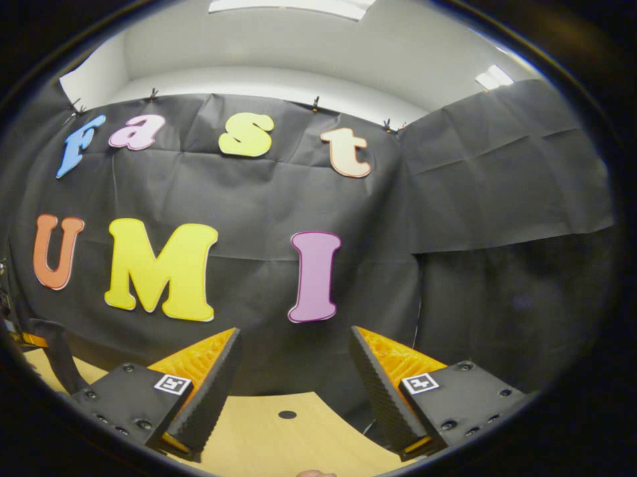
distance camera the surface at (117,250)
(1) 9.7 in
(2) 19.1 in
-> 2
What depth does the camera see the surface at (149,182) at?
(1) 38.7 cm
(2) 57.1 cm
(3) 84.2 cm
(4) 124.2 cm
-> 2
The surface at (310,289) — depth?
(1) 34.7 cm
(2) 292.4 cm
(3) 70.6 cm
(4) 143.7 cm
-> 3
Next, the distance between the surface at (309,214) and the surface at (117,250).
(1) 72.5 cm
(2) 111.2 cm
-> 1
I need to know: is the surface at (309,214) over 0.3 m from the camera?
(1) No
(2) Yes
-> 2
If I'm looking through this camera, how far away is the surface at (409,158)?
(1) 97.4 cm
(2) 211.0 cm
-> 1
